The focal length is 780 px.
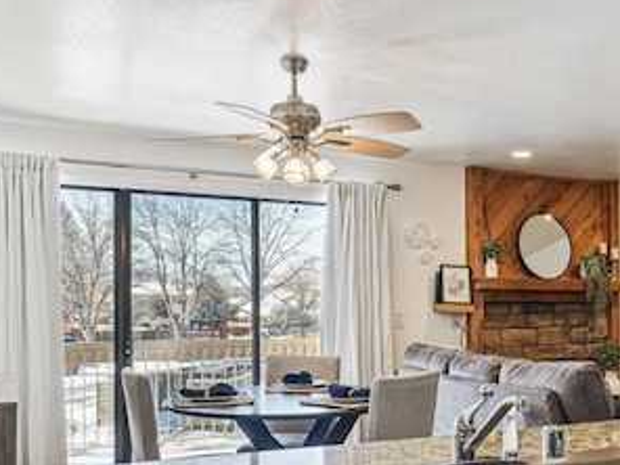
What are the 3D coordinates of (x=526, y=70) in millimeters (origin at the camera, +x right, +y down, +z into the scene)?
(1080, -811, 3856)

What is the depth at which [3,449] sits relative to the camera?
262 cm

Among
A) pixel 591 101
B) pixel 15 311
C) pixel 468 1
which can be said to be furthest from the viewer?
pixel 15 311

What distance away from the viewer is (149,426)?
361 centimetres

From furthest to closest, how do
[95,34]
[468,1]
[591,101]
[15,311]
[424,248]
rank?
[424,248] > [15,311] > [591,101] > [95,34] > [468,1]

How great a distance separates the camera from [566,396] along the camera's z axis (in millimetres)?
3589

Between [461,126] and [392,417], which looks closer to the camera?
[392,417]

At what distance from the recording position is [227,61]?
155 inches

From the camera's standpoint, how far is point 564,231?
6815 millimetres

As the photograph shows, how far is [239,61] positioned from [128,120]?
148 cm

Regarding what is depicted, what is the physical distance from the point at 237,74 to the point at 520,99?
1547 millimetres

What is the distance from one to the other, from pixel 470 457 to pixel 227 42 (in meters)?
2.64

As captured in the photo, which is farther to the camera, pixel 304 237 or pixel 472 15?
pixel 304 237

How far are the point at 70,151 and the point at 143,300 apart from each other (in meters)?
1.08

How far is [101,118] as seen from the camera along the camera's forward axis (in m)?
5.18

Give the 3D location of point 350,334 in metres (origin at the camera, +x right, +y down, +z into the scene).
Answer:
(0.31, 0.76, 5.83)

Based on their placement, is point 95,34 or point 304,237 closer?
point 95,34

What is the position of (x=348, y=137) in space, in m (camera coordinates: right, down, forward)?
(0.23, -0.53, 4.46)

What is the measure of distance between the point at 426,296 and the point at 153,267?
6.86ft

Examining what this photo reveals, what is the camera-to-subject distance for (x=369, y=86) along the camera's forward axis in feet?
14.0

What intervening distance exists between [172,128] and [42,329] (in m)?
1.51

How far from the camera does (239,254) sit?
5940mm

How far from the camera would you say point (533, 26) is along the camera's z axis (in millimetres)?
3282
